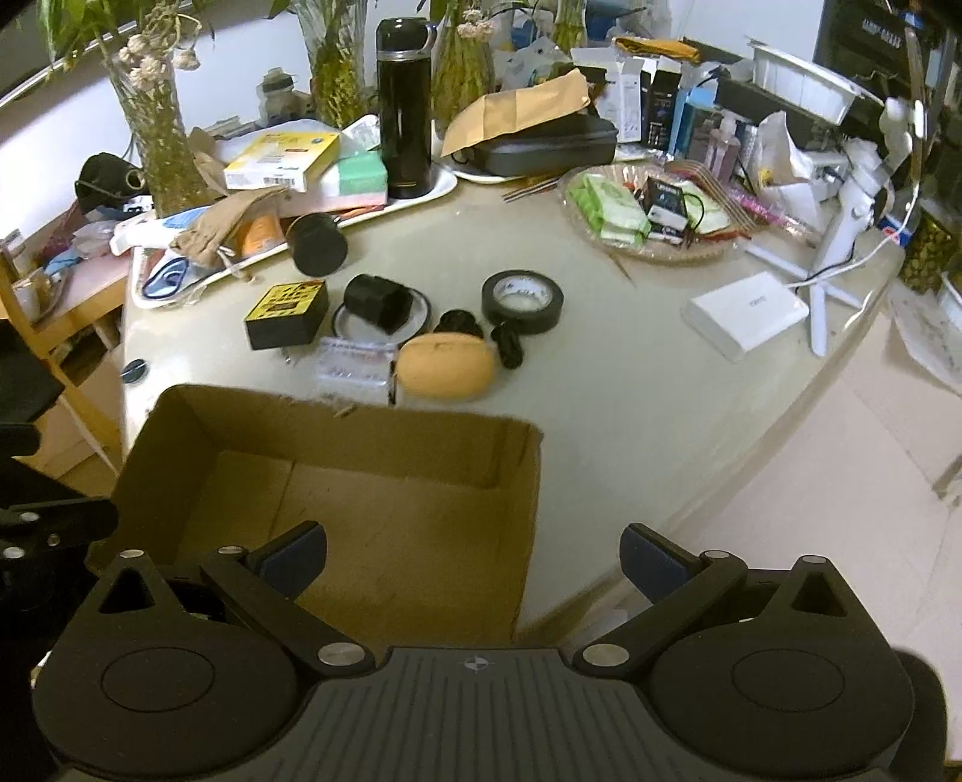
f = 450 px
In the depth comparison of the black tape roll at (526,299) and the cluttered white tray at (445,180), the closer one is the black tape roll.
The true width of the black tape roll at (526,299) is 7.1 cm.
